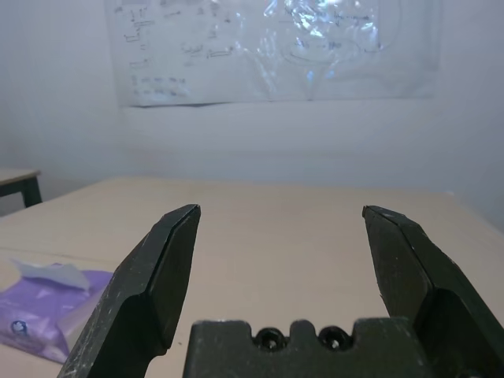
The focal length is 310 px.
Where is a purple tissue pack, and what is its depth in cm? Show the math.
Position in the image: (44, 311)
Opposite edges: (32, 354), (62, 265)
Size in pixels = √((62 - 32)² + (354 - 265)²) = 94 px
True size ≈ 10.3 cm
Depth = focal length × true size / size in pixels = 310 × 10.3 / 94 = 34.0 cm
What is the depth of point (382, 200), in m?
0.89
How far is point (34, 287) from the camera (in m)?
0.37
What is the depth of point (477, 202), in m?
1.29
